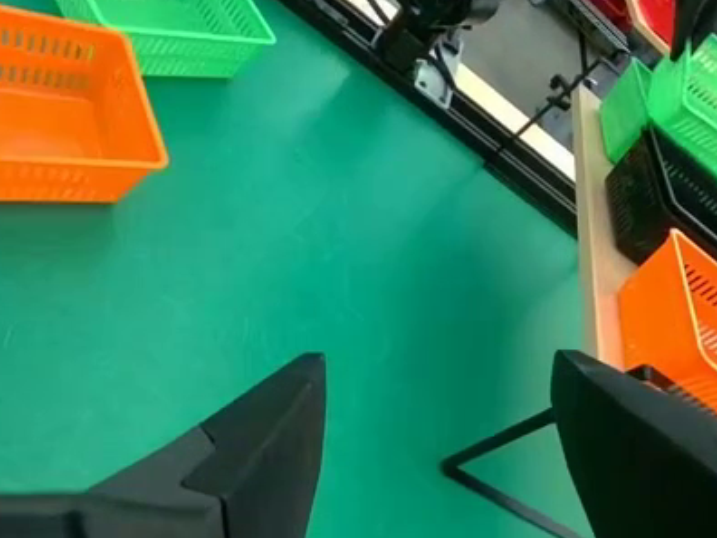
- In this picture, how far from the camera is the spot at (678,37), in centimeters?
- 50.1 cm
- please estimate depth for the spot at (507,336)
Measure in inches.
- 21.6 in
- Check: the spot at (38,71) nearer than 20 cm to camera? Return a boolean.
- False
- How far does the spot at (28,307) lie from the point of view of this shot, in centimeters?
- 32.3 cm
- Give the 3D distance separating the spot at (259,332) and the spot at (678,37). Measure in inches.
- 17.2 in
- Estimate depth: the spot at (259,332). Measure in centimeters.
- 39.7 cm
